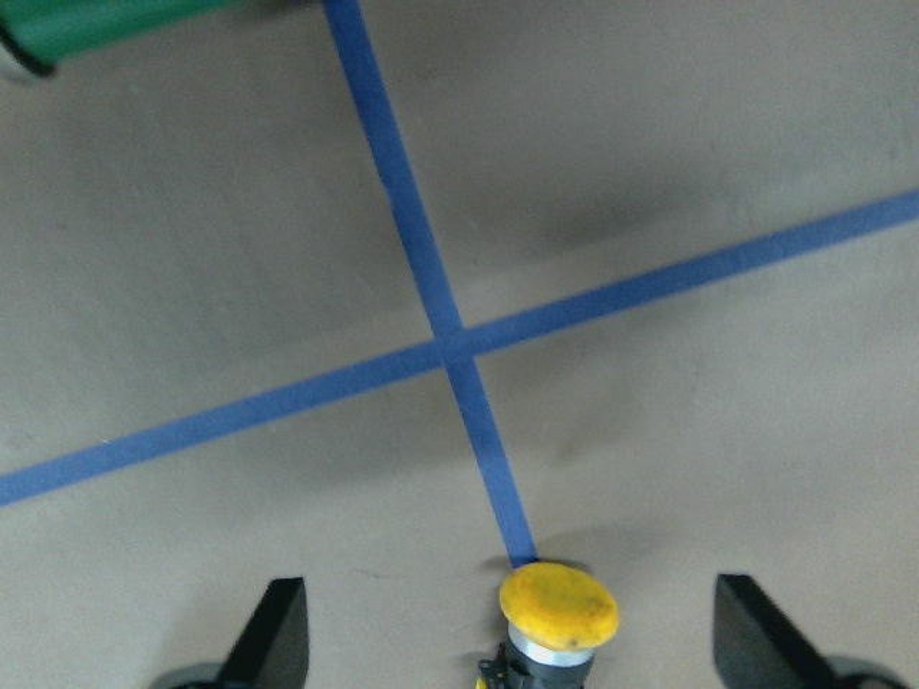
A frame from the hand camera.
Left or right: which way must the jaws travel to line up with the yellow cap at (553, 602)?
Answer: right
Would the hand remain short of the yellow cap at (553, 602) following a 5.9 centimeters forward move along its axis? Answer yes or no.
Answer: no
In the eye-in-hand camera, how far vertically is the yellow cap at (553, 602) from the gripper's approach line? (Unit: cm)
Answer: 2.5 centimeters down
